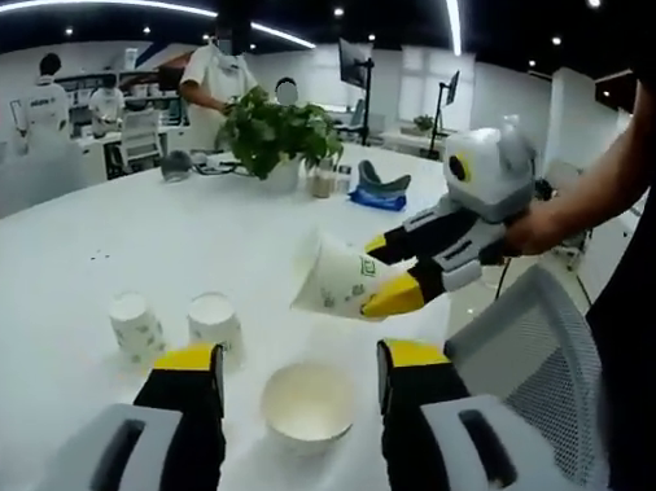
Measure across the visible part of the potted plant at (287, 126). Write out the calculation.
Real size ≈ 29.5 cm
Opposite edges: (241, 162), (315, 106)
Apparent size = √((315 − 241)² + (162 − 106)²) = 93 px
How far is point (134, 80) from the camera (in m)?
4.242
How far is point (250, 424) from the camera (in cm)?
22.1
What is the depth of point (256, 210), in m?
0.742
